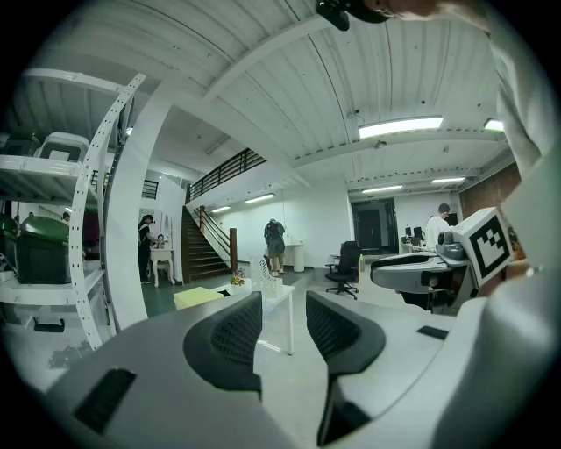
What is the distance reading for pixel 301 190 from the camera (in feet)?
13.002

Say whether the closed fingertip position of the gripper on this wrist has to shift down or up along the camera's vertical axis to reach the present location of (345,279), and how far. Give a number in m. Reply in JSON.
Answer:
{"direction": "down", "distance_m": 0.960}

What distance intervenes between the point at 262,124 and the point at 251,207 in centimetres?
358.6

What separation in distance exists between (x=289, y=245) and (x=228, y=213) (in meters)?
3.504

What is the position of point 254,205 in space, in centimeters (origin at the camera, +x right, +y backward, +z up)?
(-105.0, -495.2, 79.2)

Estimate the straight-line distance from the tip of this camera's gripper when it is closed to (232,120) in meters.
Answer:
2.062

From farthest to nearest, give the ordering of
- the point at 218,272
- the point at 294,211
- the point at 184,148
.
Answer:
the point at 184,148
the point at 294,211
the point at 218,272

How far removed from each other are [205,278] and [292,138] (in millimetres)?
3586

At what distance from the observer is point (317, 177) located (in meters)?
3.555

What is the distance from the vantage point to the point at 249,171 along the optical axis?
3.432 meters

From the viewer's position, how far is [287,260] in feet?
13.139

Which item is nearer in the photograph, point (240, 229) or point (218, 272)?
point (218, 272)

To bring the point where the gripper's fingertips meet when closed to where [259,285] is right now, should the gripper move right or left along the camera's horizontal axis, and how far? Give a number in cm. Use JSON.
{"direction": "left", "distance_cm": 19.4}

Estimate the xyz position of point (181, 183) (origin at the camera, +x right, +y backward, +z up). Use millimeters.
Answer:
(-5740, -6338, 2448)

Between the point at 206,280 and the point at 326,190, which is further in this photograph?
the point at 326,190

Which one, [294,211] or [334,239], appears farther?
[294,211]

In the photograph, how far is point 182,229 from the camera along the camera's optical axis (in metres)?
2.437

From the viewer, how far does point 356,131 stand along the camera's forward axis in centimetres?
176.3

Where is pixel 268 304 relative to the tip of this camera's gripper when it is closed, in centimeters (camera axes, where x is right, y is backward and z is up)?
(-9.2, -63.8, -43.2)

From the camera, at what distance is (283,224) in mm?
4237

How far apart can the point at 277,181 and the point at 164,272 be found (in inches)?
155.74

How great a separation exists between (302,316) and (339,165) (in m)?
3.242

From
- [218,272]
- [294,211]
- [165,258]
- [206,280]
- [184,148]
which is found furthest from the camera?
[184,148]

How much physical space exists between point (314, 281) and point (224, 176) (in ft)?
14.345

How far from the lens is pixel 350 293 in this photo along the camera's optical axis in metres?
2.231

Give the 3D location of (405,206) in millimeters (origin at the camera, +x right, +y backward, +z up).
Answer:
(4883, -4106, 790)

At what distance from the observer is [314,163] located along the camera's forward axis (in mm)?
2492
